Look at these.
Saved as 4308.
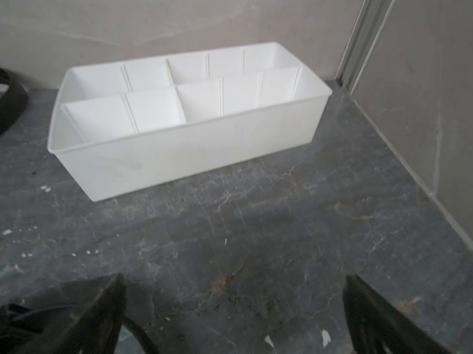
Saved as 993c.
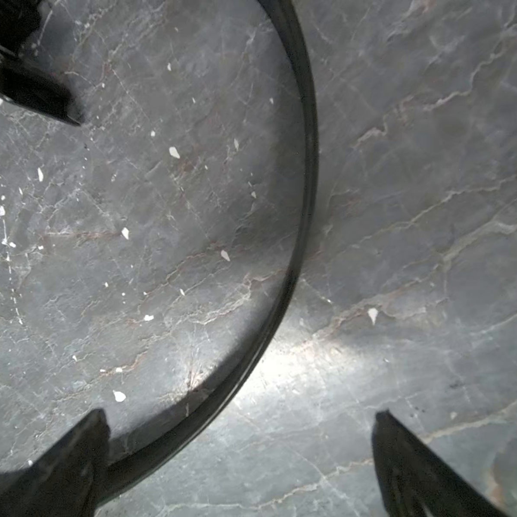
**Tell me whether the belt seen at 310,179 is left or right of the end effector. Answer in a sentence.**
Compared with the jaws, the belt seen at 310,179 is off to the right.

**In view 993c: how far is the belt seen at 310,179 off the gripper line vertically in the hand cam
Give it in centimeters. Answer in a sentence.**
Measured in the wrist cam image, the belt seen at 310,179's vertical distance from the end effector's aim line is 5.7 cm up.

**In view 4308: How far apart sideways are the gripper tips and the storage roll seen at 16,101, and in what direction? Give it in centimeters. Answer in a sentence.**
The TCP must translate sideways to align with the storage roll seen at 16,101, by 33.8 cm left.

